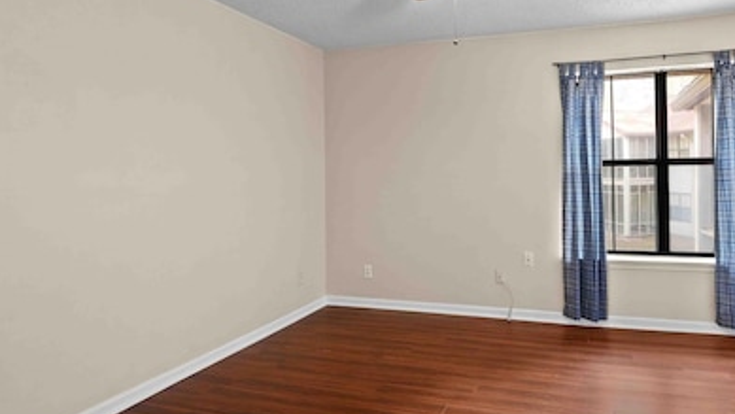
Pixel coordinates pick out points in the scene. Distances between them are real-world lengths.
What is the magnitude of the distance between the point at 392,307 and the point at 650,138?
2.82m

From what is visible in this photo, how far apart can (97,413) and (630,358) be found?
3193 mm

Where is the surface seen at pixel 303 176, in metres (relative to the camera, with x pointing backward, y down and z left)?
(-4.31, -0.30, 0.54)

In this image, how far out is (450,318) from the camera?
13.1 feet

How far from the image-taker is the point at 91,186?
2.69 m

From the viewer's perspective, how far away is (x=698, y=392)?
234cm

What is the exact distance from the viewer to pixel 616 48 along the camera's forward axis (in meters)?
3.27

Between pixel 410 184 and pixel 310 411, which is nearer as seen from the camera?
pixel 310 411

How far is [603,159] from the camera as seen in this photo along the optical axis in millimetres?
3563

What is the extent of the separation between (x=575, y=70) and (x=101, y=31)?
324 cm

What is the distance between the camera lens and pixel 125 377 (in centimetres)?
291

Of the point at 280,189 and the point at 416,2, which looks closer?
the point at 416,2

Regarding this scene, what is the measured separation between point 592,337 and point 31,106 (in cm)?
375

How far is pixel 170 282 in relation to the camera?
316 centimetres

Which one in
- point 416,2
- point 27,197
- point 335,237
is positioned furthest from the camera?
point 335,237

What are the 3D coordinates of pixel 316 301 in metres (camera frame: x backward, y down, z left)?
(-4.55, 0.89, 0.42)

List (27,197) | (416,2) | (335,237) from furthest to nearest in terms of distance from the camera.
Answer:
(335,237)
(416,2)
(27,197)

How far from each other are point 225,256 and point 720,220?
12.3ft

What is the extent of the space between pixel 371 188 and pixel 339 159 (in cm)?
45

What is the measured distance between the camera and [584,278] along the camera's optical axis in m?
3.49

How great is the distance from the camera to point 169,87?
306cm

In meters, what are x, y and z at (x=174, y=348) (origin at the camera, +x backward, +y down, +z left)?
(-3.19, 0.88, 1.16)

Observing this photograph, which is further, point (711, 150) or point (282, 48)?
point (282, 48)
